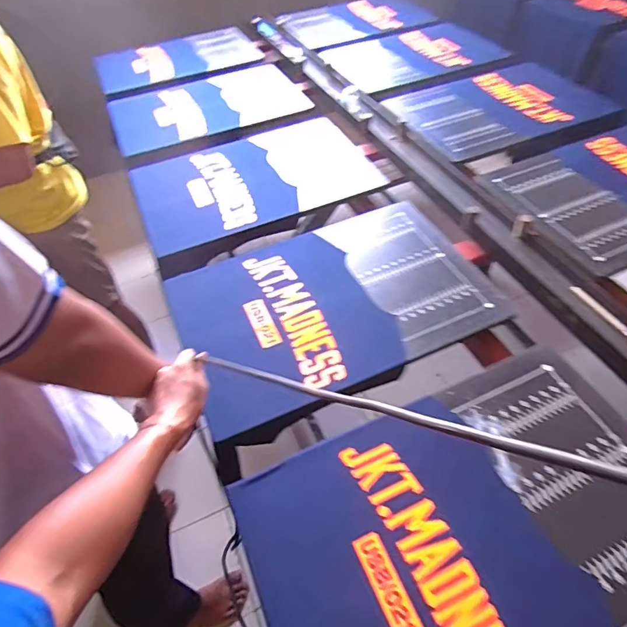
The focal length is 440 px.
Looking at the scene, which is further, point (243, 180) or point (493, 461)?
point (243, 180)

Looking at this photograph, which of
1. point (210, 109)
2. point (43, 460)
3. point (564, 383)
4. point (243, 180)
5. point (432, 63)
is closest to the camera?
point (43, 460)

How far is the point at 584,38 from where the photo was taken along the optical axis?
6.514ft

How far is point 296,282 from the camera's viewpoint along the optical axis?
93.7 centimetres

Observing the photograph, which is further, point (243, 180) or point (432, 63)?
point (432, 63)

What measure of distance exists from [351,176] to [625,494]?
36.44 inches

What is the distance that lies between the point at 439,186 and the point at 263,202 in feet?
1.442

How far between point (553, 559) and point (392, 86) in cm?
149.5

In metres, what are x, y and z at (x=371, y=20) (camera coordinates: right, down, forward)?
(0.274, -1.390, 2.076)

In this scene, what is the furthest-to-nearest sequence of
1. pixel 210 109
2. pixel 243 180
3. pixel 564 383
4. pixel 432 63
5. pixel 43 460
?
pixel 432 63 > pixel 210 109 > pixel 243 180 > pixel 564 383 > pixel 43 460

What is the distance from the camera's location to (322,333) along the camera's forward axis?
837 mm

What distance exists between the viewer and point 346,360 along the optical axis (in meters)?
0.797

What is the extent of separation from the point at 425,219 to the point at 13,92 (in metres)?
0.985

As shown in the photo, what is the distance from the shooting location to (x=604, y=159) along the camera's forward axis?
1.203 metres

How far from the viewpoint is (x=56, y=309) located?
42.3 cm

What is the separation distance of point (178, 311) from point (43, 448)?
415 mm

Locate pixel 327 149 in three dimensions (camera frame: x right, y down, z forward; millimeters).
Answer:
(42, -482, 1296)

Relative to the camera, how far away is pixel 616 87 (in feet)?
6.543

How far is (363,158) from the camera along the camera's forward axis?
4.243 ft

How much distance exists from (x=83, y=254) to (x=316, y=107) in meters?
0.887

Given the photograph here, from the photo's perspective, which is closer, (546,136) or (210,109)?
(546,136)

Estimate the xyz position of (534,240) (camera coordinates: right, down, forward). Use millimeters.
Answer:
(478, -159, 955)

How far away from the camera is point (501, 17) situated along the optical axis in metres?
2.097
